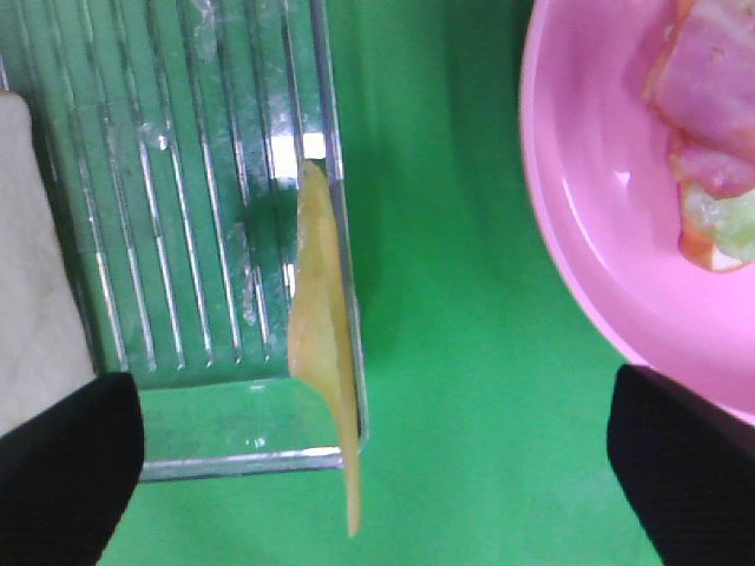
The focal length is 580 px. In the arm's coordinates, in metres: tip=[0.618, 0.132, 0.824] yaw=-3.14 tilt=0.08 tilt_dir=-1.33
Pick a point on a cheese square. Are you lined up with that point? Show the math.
Cheese square: at (322, 317)
Spot straight below the gripper: (375, 271)
Offset right in the picture: about -0.017 m
Offset up in the picture: about -0.009 m
Picture right, in the arm's axes = (cos(yaw), sin(yaw)) = (cos(-3.14), sin(-3.14)) = (-1.000, -0.002)
Picture up, in the arm's axes = (-sin(yaw), cos(yaw)) = (0.002, -1.000)
Move = offset right * picture right + offset up * picture up = -0.017 * (-1.000, -0.002) + (-0.009) * (0.002, -1.000) = (0.017, 0.009) m
Goal = tip + move = (0.618, 0.132) + (0.017, 0.009) = (0.635, 0.141) m
Distance to move = sqrt(0.017^2 + 0.009^2) = 0.019 m
Lined up (within 0.02 m)? 0.019 < 0.02, so yes
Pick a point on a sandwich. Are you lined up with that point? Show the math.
Sandwich: at (707, 155)
Spot straight below the gripper: (375, 271)
Offset right in the picture: about 0.095 m
Offset up in the picture: about 0.048 m
Picture right, in the arm's axes = (cos(yaw), sin(yaw)) = (cos(-3.14), sin(-3.14)) = (-1.000, -0.002)
Picture up, in the arm's axes = (-sin(yaw), cos(yaw)) = (0.002, -1.000)
Move = offset right * picture right + offset up * picture up = 0.095 * (-1.000, -0.002) + 0.048 * (0.002, -1.000) = (-0.095, -0.048) m
Goal = tip + move = (0.618, 0.132) + (-0.095, -0.048) = (0.523, 0.084) m
Distance to move = sqrt((-0.095)^2 + (-0.048)^2) = 0.106 m
Lined up (within 0.02 m)? 0.106 >= 0.02, so no
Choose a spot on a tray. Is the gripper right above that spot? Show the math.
Tray: at (178, 235)
Spot straight below the gripper: (375, 271)
Offset right in the picture: about -0.071 m
Offset up in the picture: about 0.012 m
Picture right, in the arm's axes = (cos(yaw), sin(yaw)) = (cos(-3.14), sin(-3.14)) = (-1.000, -0.002)
Picture up, in the arm's axes = (-sin(yaw), cos(yaw)) = (0.002, -1.000)
Move = offset right * picture right + offset up * picture up = -0.071 * (-1.000, -0.002) + 0.012 * (0.002, -1.000) = (0.071, -0.012) m
Goal = tip + move = (0.618, 0.132) + (0.071, -0.012) = (0.689, 0.120) m
Distance to move = sqrt(0.071^2 + (-0.012)^2) = 0.072 m
Lined up (within 0.02 m)? 0.072 >= 0.02, so no
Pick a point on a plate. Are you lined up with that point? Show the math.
Plate: at (591, 212)
Spot straight below the gripper: (375, 271)
Offset right in the picture: about 0.072 m
Offset up in the picture: about 0.026 m
Picture right, in the arm's axes = (cos(yaw), sin(yaw)) = (cos(-3.14), sin(-3.14)) = (-1.000, -0.002)
Picture up, in the arm's axes = (-sin(yaw), cos(yaw)) = (0.002, -1.000)
Move = offset right * picture right + offset up * picture up = 0.072 * (-1.000, -0.002) + 0.026 * (0.002, -1.000) = (-0.072, -0.026) m
Goal = tip + move = (0.618, 0.132) + (-0.072, -0.026) = (0.546, 0.106) m
Distance to move = sqrt((-0.072)^2 + (-0.026)^2) = 0.077 m
Lined up (within 0.02 m)? 0.077 >= 0.02, so no
